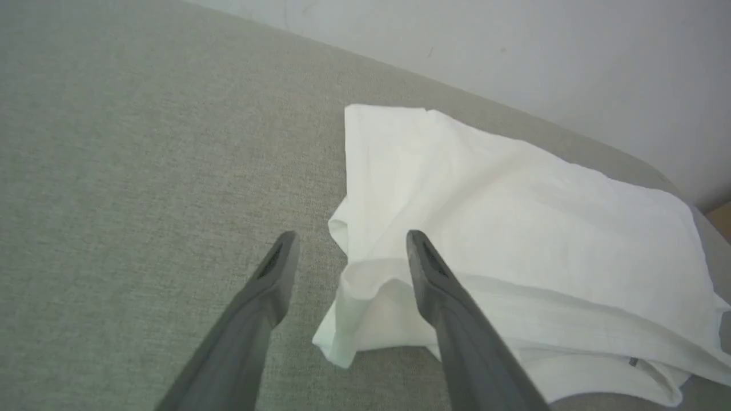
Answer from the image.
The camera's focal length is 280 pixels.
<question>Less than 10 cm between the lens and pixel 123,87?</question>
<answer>No.</answer>
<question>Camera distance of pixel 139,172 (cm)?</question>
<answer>15.9 cm.</answer>
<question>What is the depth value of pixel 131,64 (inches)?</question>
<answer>8.6 in.</answer>
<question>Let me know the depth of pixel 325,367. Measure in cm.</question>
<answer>13.2 cm.</answer>
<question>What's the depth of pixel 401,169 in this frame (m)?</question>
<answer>0.194 m.</answer>
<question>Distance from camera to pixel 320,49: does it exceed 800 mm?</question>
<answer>No.</answer>
